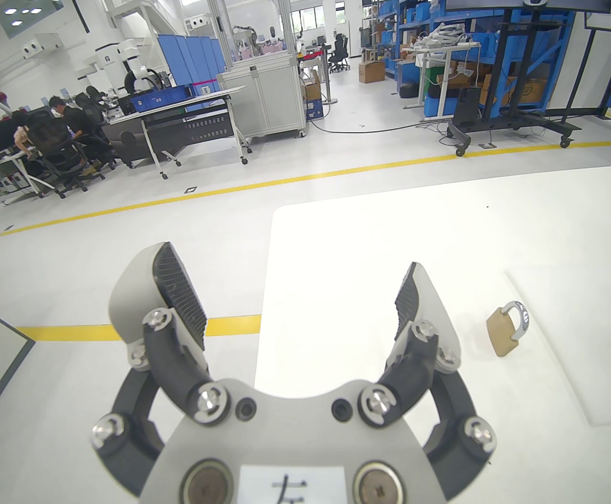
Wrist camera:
A string stretched from the surface at <499, 206> to the padlock located at <507, 329> would measure 0.28 meters.
The distance of the surface at <314, 60> from the surface at <465, 416> is about 4.33 meters.
From the look of it, the padlock located at <507, 329> is 0.23 meters from the camera.
